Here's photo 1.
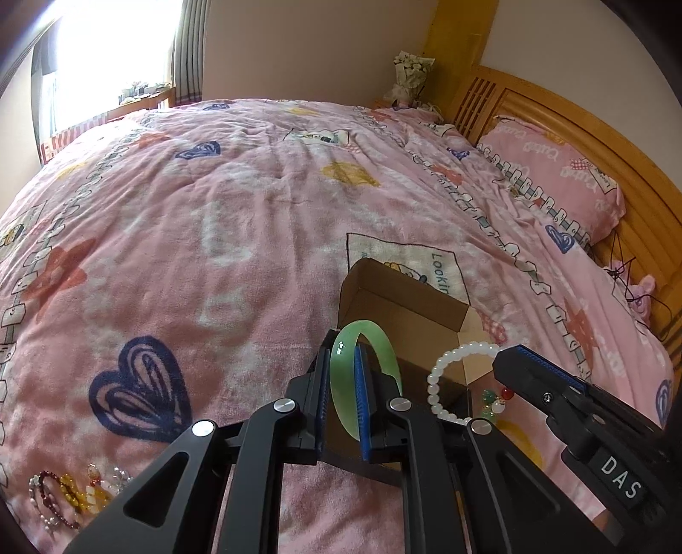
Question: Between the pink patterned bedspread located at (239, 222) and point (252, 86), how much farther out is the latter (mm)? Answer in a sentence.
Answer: In this image, point (252, 86) is behind the pink patterned bedspread located at (239, 222) by roughly 885 mm.

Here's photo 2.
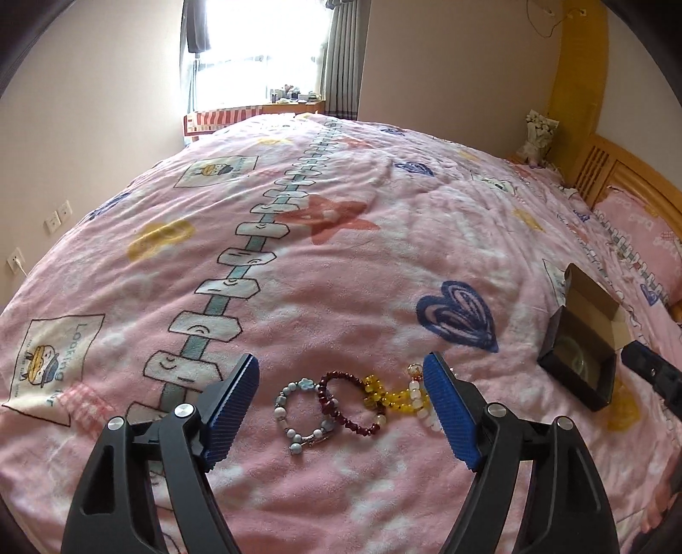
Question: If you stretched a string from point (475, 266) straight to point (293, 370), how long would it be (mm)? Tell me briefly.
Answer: Point (475, 266) and point (293, 370) are 321 mm apart.

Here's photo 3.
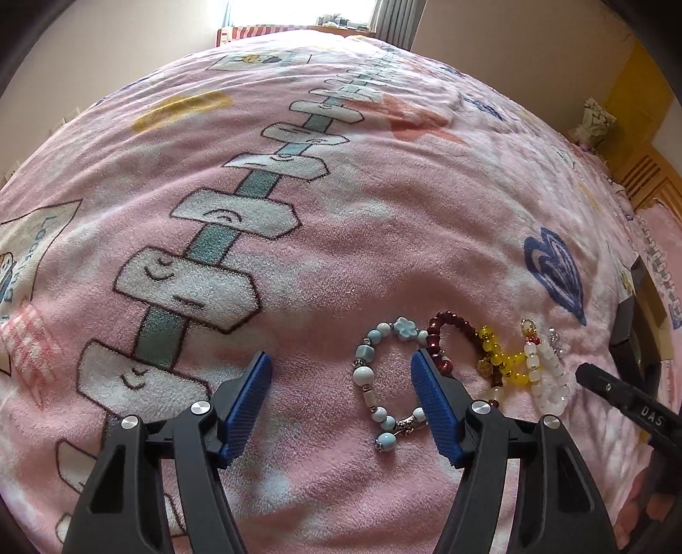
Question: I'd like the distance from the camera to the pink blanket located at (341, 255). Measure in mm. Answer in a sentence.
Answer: The distance between the camera and the pink blanket located at (341, 255) comes out to 154 mm.

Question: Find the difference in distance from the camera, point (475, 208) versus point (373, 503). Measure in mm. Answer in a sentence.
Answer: From the viewpoint, point (475, 208) is farther than point (373, 503) by approximately 112 mm.

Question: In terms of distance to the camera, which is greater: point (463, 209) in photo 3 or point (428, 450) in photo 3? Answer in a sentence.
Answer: Of the two, point (463, 209) in photo 3 and point (428, 450) in photo 3, the farther is point (463, 209) in photo 3.

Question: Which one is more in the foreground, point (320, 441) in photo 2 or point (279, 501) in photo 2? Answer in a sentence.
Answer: Measured from the camera, the closer of point (320, 441) in photo 2 and point (279, 501) in photo 2 is point (279, 501) in photo 2.

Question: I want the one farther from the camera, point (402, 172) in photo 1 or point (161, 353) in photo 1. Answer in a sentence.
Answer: When point (402, 172) in photo 1 and point (161, 353) in photo 1 are compared by camera distance, the farther is point (402, 172) in photo 1.

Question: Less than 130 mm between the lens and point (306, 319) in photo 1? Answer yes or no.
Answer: no

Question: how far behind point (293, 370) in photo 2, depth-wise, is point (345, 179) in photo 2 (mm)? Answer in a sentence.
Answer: The additional distance from the camera to point (345, 179) in photo 2, beyond point (293, 370) in photo 2, is 315 mm.

